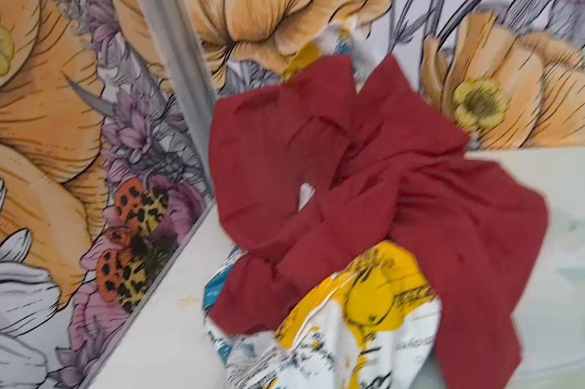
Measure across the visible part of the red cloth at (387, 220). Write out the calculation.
True size: about 31.6 cm
Edges: (210, 160), (531, 270)
Apparent size = sqrt((531 - 210)^2 + (270 - 160)^2) = 339 px
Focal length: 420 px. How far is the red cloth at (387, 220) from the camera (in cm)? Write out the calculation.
Distance = focal length * true size / apparent size = 420 * 31.6 / 339 = 39.2 cm
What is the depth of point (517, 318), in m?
0.317
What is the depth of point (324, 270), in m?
0.300
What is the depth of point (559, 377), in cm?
27.7
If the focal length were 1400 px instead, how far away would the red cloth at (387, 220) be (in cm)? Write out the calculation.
Distance = focal length * true size / apparent size = 1400 * 31.6 / 339 = 130.5 cm
